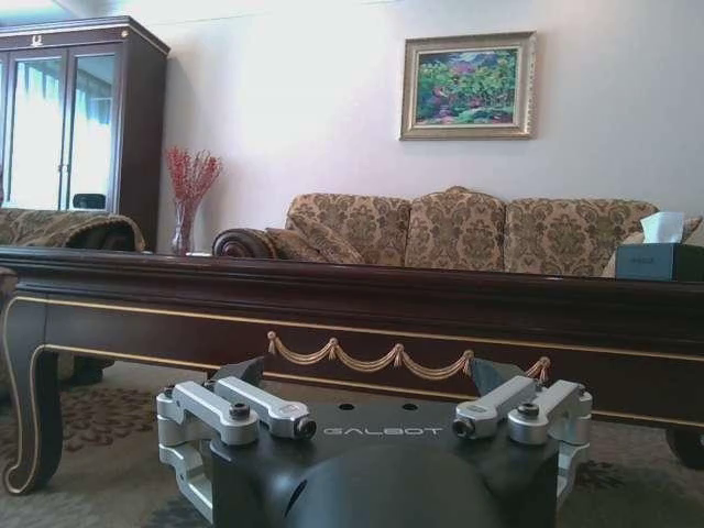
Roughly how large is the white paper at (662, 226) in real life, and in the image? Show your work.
Real size ≈ 6.9 cm
Edge pixels: (662, 211), (662, 242)
Size in pixels = 242 - 211 = 31 px
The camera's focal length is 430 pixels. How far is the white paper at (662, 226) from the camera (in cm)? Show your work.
Depth = focal length × real size / size in pixels = 430 × 6.9 / 31 = 95.7 cm
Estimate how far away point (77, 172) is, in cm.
290.9
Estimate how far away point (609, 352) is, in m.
0.60
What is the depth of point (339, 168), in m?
2.82
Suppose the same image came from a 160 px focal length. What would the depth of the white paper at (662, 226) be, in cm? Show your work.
Depth = focal length × real size / size in pixels = 160 × 6.9 / 31 = 35.6 cm
